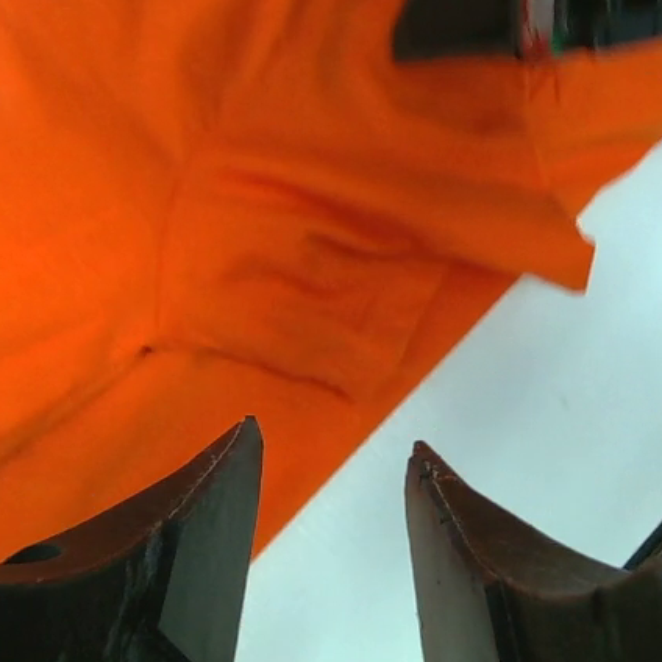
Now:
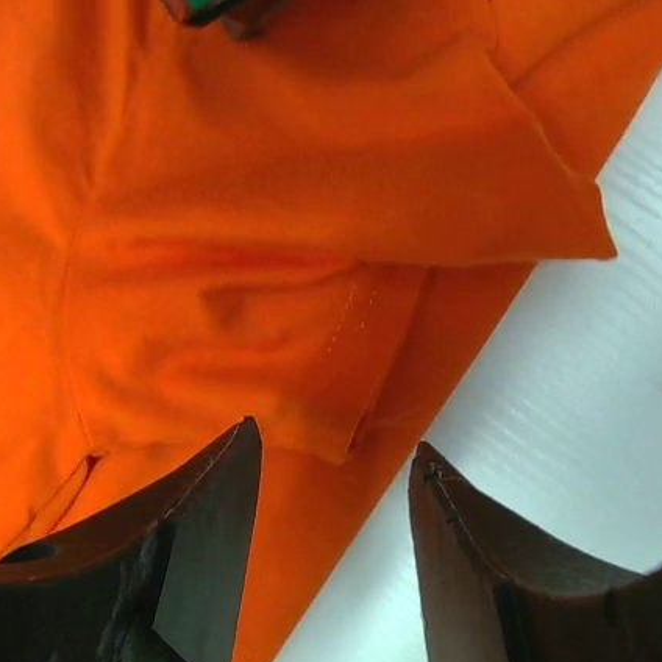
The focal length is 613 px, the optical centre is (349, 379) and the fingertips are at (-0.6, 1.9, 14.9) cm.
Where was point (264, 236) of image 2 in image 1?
[352, 206]
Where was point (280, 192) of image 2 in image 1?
[367, 177]
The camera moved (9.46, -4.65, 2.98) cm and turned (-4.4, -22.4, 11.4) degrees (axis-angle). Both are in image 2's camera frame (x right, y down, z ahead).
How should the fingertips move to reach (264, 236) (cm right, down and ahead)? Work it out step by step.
Match in image 1: (352, 206)
Lens distortion: small
Without the rotation = (352, 206) rotated by (4.4, 22.4, -11.4) degrees = (562, 117)
Parallax in x = 562 - 264 = 298 px
Pixels from centre = 562 - 349 = 213 px
Depth = (focal length * move right - pixels from centre * move ahead) / parallax = (613 * 9.46 - 213 * 2.98) / 298 = (5798.98 - 634.74) / 298 = 5164.24 / 298 = 17.3 cm
Right of the camera = (x - centre x) * depth / focal length = (264 - 349) * 17.3 / 613 = -2.4 cm
Down from the camera = (y - centre y) * depth / focal length = (236 - 379) * 17.3 / 613 = -4.0 cm
From the fingertips = (right, down, depth) - fingertips = (-2.4, -4.0, 17.3) - (-0.6, 1.9, 14.9) = (-1.8, -5.9, 2.4) cm
Is that point where the fingertips would close? no
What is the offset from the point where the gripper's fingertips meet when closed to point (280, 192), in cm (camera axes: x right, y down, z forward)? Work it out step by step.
Match in image 1: (367, 177)
Lens distortion: small
Without the rotation = (367, 177) rotated by (4.4, 22.4, -11.4) degrees = (573, 79)
Parallax in x = 573 - 280 = 293 px
Pixels from centre = 573 - 349 = 224 px
Depth = (focal length * move right - pixels from centre * move ahead) / parallax = (613 * 9.46 - 224 * 2.98) / 293 = (5798.98 - 667.52) / 293 = 5131.46 / 293 = 17.5 cm
Right of the camera = (x - centre x) * depth / focal length = (280 - 349) * 17.5 / 613 = -2.0 cm
Down from the camera = (y - centre y) * depth / focal length = (192 - 379) * 17.5 / 613 = -5.3 cm
From the fingertips = (right, down, depth) - fingertips = (-2.0, -5.3, 17.5) - (-0.6, 1.9, 14.9) = (-1.4, -7.2, 2.6) cm
Is that point where the fingertips would close? no
